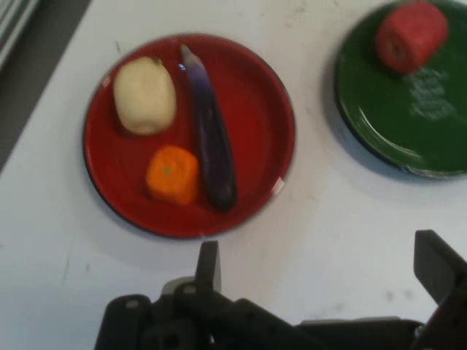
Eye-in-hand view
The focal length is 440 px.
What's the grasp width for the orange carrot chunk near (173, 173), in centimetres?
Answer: About 6 cm, judging by the image.
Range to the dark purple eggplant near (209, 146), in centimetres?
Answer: Roughly 50 cm.
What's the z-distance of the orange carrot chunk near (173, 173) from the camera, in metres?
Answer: 0.48 m, roughly.
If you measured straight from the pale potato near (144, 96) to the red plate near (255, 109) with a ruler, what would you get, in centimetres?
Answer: Estimated: 13 cm.
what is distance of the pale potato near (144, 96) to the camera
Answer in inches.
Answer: Depth: 19 in.
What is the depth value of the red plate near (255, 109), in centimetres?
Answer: Somewhere near 54 cm.
